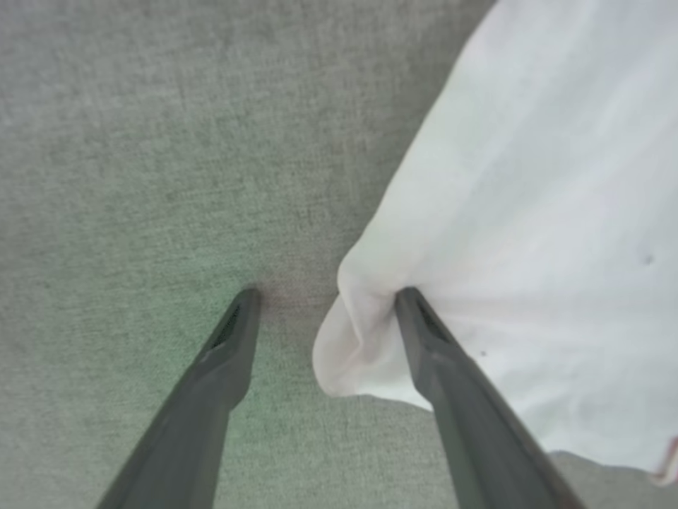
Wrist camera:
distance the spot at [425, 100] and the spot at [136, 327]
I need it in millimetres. 101 millimetres
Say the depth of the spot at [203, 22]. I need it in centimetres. 7.7 centimetres
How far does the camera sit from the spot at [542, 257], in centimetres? 9.5 centimetres
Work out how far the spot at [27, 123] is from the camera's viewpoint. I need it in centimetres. 8.3 centimetres
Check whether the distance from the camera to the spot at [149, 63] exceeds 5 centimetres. yep
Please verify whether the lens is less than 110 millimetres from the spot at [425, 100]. yep
